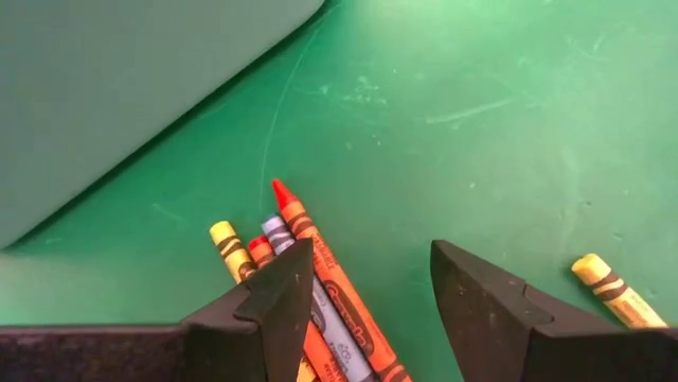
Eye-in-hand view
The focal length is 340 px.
the yellow crayon at (594, 272) lateral displacement (cm; use signs: + is left): -6.8
the grey-blue crayon at (325, 316) left/right of gripper: left
Fingers up or down in cam image for the grey-blue crayon at (325, 316): down
